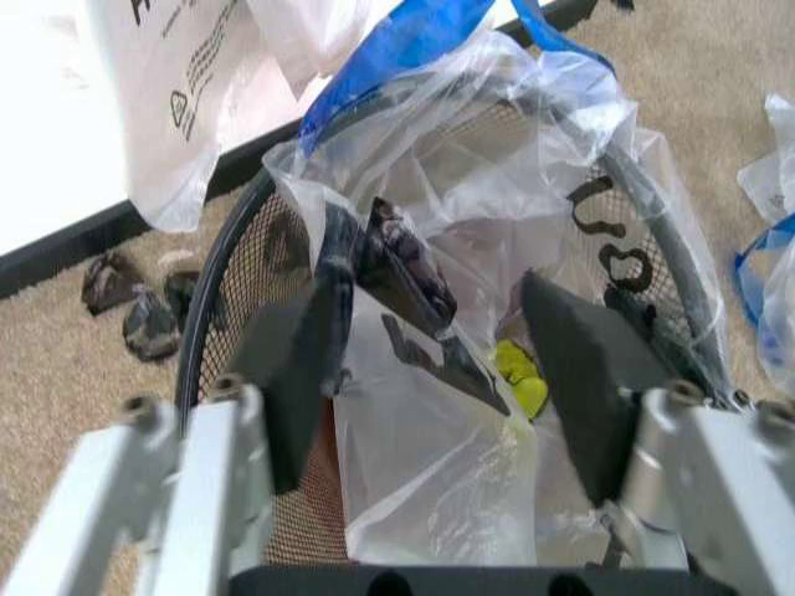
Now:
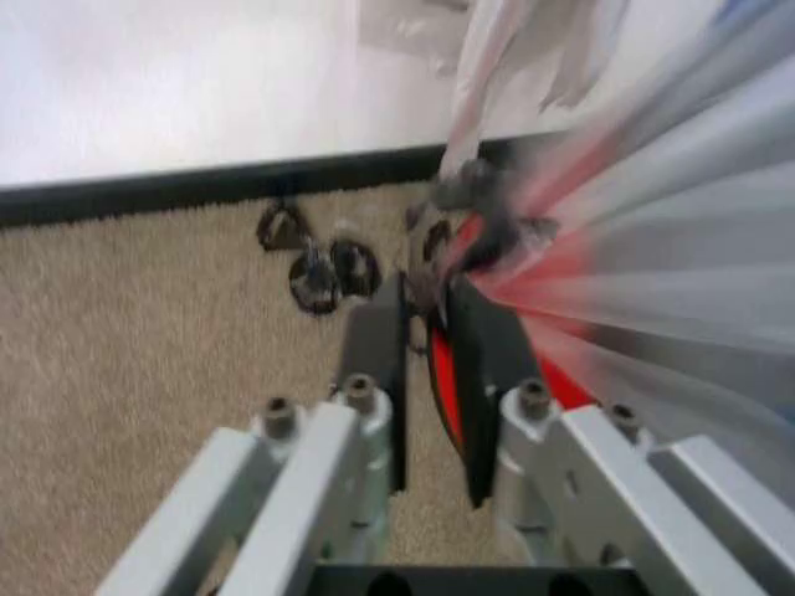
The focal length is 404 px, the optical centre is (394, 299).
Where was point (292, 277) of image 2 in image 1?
[127, 332]
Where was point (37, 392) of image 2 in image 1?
out of view
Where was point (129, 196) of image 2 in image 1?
out of view
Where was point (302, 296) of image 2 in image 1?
[143, 346]
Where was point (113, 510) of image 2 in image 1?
out of view
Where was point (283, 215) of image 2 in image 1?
[109, 269]
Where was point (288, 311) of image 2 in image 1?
[131, 367]
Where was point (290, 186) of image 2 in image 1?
[109, 238]
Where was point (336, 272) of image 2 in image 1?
[172, 311]
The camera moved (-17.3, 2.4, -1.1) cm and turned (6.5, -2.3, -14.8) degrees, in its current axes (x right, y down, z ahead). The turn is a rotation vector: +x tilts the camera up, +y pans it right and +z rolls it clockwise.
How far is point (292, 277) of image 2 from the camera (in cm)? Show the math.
Match in image 1: (127, 332)
Lens distortion: small
With the camera's turn undone = (127, 332) rotated by (-6.5, 2.3, 14.8) degrees = (143, 310)
Parallax in x = 143 - 292 = -149 px
Pixels from centre = 143 - 394 = -251 px
Depth = (focal length * move right - pixels from centre * move ahead) / parallax = (404 * (-17.3) - (-251) * (-1.1)) / (-149) = (-6989.2 - 276.1) / (-149) = -7265.3 / (-149) = 48.8 cm
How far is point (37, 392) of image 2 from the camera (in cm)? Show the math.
Match in image 1: out of view, so can't triangulate
Depth ~ 41.6 cm
